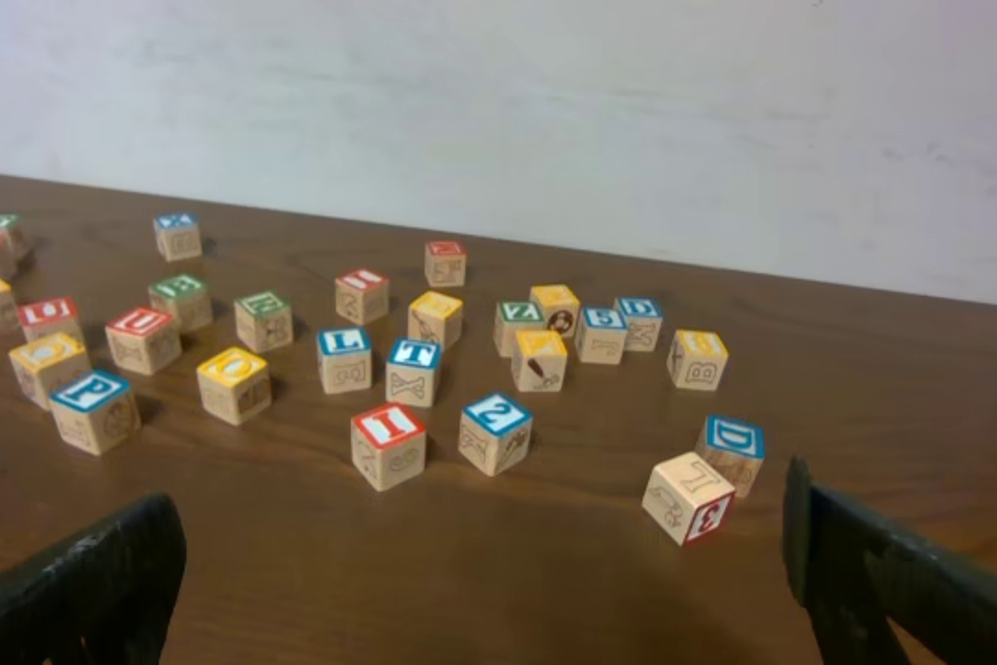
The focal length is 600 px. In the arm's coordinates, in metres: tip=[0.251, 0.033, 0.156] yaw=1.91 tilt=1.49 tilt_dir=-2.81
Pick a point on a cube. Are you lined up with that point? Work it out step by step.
Cube: pixel (691, 492)
Going straight down, the gripper lands: below the picture
Error right in the picture ~ 0.113 m
Error up in the picture ~ 0.155 m
Picture right, in the arm's axes = (cos(yaw), sin(yaw)) = (cos(1.91), sin(1.91)) = (-0.333, 0.943)
Picture up, in the arm's axes = (-sin(yaw), cos(yaw)) = (-0.943, -0.333)
Move = error right * picture right + error up * picture up = 0.113 * (-0.333, 0.943) + 0.155 * (-0.943, -0.333) = (-0.184, 0.055) m
New position = tip + move = (0.251, 0.033) + (-0.184, 0.055) = (0.067, 0.088) m
Distance to move = sqrt((-0.184)**2 + 0.055**2) = 0.192 m
Lined up (within 0.02 m)? 0.192 >= 0.02, so no
